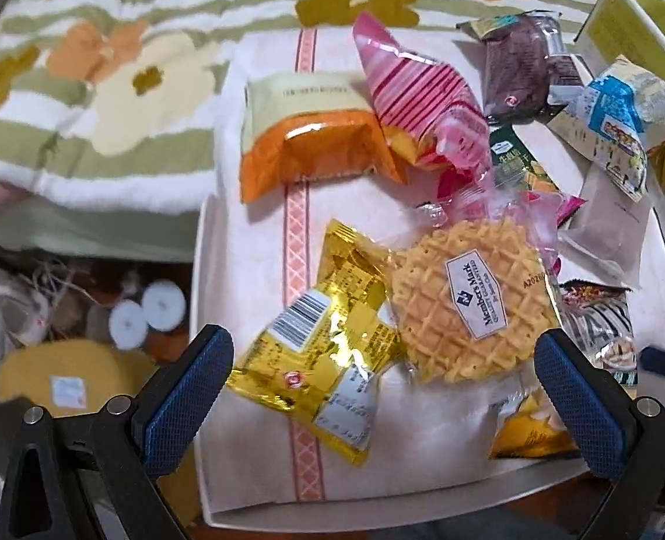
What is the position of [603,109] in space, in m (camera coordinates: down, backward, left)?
(-0.124, -0.203, -0.212)

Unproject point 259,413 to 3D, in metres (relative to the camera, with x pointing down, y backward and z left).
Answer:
(0.089, -0.207, 0.046)

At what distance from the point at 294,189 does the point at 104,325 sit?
0.91 m

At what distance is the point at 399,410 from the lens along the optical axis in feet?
0.69

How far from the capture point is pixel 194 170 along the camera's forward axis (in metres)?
0.47

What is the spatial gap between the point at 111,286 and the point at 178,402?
3.375 feet

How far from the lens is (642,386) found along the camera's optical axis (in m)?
0.20

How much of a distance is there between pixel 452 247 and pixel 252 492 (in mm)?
183

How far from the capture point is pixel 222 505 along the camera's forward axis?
0.16 meters

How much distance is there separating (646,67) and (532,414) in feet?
1.13

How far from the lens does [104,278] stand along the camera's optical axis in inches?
34.62

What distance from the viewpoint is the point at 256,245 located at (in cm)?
24.3

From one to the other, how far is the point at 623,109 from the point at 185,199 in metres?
0.51

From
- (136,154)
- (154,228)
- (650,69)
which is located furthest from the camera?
(154,228)

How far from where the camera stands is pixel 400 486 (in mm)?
193

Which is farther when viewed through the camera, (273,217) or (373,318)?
(273,217)

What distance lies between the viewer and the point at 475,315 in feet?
0.53

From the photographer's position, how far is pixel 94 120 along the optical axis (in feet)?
1.59

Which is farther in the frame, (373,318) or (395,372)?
(395,372)

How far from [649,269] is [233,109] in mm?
397

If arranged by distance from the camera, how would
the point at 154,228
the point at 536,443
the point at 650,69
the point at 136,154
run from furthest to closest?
the point at 154,228, the point at 136,154, the point at 650,69, the point at 536,443

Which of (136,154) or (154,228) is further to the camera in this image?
(154,228)

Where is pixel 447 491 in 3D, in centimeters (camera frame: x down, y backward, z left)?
(14.0, -18.4, -6.4)
